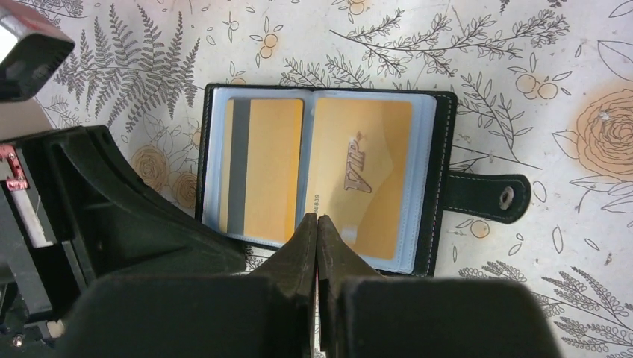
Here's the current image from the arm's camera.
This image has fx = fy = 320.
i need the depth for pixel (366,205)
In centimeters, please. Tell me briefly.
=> Close to 17.8 cm.
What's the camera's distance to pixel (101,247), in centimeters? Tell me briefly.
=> 17.2 cm, roughly.
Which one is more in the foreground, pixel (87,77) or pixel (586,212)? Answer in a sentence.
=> Pixel (586,212) is nearer the lens.
